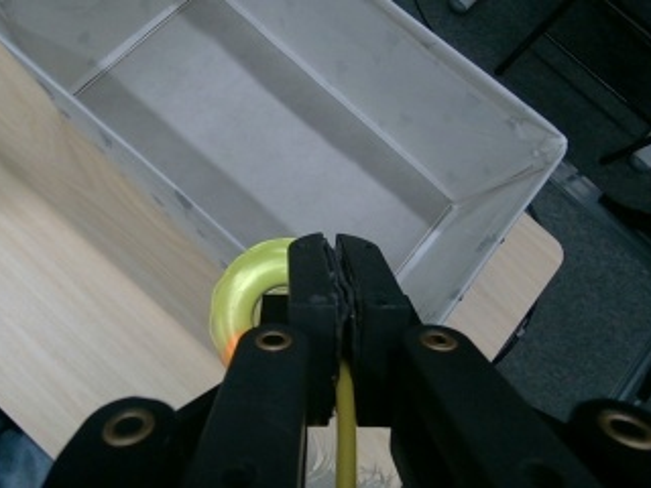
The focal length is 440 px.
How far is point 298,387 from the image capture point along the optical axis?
63 millimetres

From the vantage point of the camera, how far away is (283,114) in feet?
1.867

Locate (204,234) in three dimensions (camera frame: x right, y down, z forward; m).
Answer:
(-0.105, -0.008, 0.377)

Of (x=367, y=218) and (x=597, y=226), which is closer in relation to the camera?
(x=367, y=218)

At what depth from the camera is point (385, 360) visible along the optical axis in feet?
0.270

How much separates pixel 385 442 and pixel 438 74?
1.338 feet

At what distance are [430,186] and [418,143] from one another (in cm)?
6.0

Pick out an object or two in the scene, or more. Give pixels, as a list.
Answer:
- thin yellow stick (346, 428)

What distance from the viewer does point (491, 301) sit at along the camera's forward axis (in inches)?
22.64

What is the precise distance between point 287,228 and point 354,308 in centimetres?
45.8

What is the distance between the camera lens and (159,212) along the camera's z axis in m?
0.520

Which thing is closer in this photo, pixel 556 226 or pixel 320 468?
pixel 320 468

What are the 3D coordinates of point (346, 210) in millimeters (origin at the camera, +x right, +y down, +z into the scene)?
(26, -42, 559)

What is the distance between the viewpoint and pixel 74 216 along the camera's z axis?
19.73 inches

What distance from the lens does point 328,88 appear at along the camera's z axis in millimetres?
585

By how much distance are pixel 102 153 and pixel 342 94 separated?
1.026ft

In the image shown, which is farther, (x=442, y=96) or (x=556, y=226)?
(x=556, y=226)

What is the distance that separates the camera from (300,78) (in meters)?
0.583
